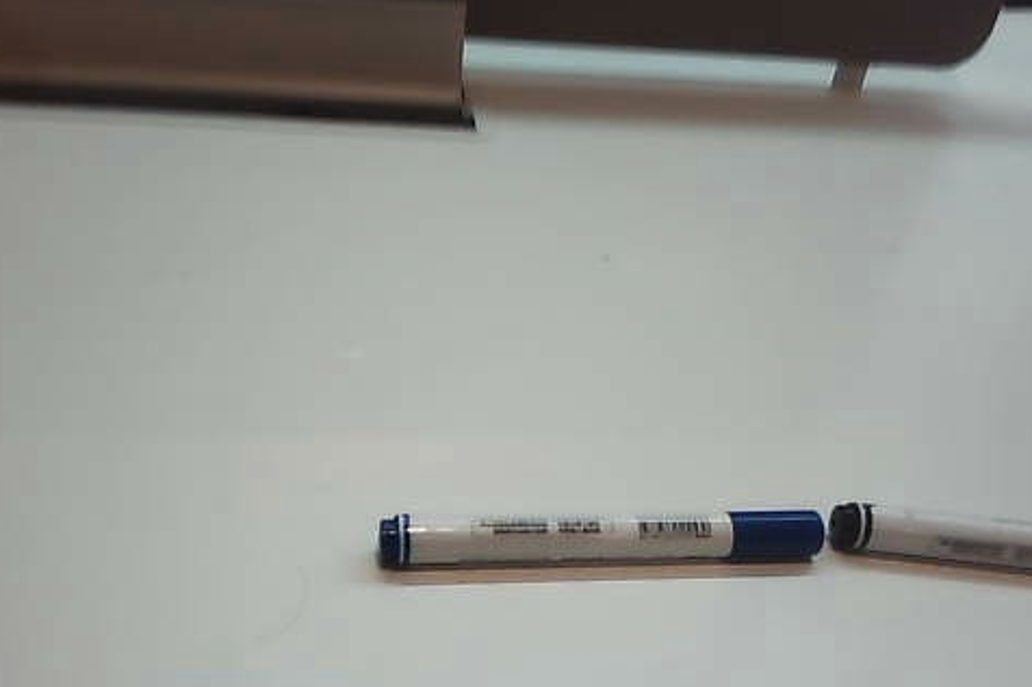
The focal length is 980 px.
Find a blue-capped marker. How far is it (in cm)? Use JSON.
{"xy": [744, 536], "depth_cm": 31.7}
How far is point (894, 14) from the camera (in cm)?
75.4
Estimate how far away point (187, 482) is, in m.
0.334
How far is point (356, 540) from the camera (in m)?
0.316
